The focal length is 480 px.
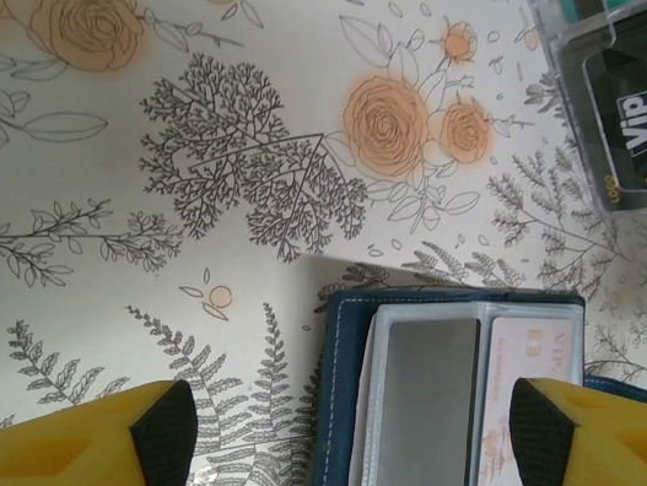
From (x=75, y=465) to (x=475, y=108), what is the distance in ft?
0.65

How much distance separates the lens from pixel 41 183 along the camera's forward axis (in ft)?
0.45

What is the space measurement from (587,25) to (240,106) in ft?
0.58

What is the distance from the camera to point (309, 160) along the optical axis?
0.17m

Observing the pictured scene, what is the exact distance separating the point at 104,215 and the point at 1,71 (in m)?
0.05

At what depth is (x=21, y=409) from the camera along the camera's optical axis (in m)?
0.14

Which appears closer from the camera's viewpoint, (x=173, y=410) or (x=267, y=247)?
(x=173, y=410)

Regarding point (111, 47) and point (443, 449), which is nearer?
point (111, 47)

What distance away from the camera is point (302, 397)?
0.17 meters

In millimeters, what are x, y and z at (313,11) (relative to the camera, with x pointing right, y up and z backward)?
(-4, 84, -171)

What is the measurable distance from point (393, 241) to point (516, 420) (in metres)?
0.11

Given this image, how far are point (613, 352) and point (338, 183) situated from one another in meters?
0.20

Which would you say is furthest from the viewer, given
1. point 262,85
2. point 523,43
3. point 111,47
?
point 523,43

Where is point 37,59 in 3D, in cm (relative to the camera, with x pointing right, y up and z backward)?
(-8.0, 5.1, -13.4)

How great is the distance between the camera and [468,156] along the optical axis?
8.15 inches

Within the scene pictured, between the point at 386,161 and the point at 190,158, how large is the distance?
75 mm

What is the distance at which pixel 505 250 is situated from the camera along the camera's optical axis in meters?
0.22

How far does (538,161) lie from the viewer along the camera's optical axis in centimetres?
22.8

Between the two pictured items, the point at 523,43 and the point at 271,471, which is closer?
the point at 271,471

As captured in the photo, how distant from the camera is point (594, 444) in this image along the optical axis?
0.209 feet

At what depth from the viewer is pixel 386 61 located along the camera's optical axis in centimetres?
18.6

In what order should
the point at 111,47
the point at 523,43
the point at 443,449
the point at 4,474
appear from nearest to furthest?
1. the point at 4,474
2. the point at 111,47
3. the point at 443,449
4. the point at 523,43

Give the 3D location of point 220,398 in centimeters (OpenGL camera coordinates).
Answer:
(-3.4, -5.1, -16.1)
